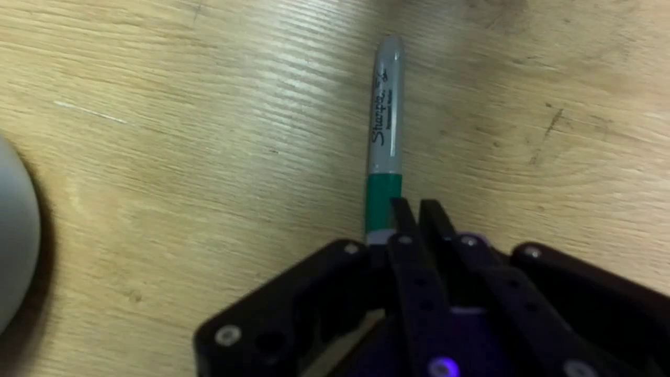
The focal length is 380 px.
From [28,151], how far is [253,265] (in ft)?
0.482

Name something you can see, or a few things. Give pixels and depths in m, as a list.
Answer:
- grey marker (387,110): 0.216 m
- bowl (16,235): 0.193 m

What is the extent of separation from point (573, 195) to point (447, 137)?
89mm

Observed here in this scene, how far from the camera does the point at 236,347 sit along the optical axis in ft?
0.269

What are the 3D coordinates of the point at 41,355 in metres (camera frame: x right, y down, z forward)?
(-0.165, 0.093, 0.215)

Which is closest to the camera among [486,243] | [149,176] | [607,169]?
[486,243]

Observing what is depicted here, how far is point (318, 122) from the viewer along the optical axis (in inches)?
9.40

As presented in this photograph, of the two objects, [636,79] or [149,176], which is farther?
[636,79]

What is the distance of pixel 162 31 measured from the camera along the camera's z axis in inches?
9.33

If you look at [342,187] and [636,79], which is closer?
[342,187]

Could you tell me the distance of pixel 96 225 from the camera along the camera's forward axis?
22.3 cm

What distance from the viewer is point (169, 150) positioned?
0.230 meters

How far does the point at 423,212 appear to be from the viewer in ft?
0.547

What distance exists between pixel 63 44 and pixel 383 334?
25.7 cm

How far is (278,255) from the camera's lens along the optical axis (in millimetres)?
229

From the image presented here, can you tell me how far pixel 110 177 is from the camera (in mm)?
226

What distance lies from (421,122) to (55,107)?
8.70 inches

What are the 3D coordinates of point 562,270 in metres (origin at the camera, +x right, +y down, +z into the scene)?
(0.064, 0.023, 0.110)
